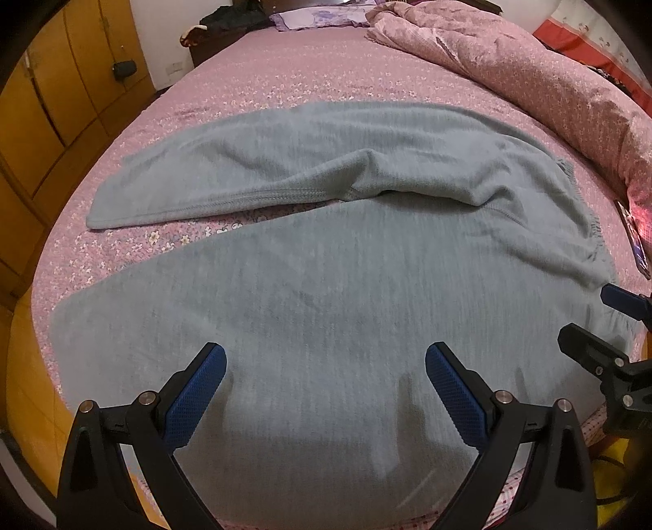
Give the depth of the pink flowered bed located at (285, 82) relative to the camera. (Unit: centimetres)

Approx. 32.3 centimetres

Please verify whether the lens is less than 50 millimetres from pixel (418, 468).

No

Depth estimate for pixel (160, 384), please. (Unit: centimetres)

Approx. 12.0 centimetres

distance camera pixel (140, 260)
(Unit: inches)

Approx. 6.3 inches

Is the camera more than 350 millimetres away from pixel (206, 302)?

No

